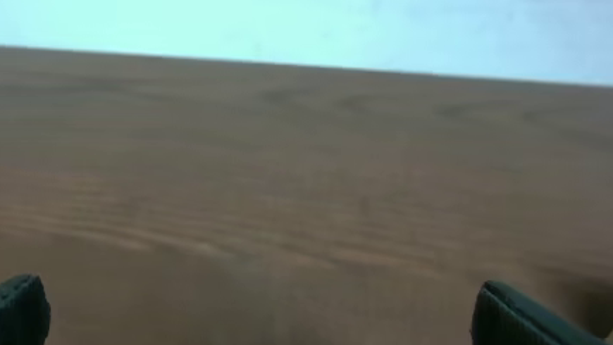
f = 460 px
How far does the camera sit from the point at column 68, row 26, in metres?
Close to 0.580 m.
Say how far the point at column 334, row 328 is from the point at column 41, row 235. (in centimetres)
Close to 22.2 cm.
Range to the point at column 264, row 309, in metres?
Its depth is about 0.298 m.
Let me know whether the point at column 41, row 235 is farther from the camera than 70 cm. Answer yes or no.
no
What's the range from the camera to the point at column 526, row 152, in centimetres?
Maybe 47.2 cm.
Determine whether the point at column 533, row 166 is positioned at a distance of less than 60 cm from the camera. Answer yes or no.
yes
